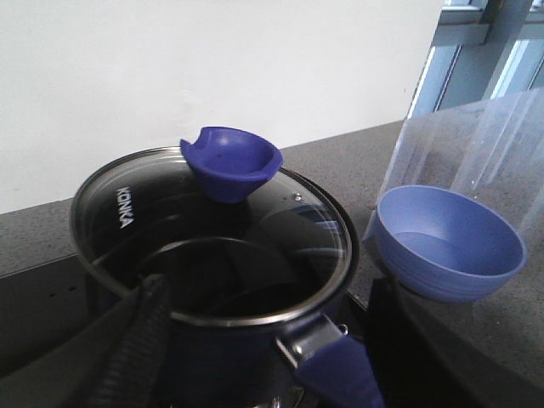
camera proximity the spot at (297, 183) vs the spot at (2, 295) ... the spot at (297, 183)
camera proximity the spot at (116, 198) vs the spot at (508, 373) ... the spot at (508, 373)
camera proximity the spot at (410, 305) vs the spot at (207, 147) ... the spot at (410, 305)
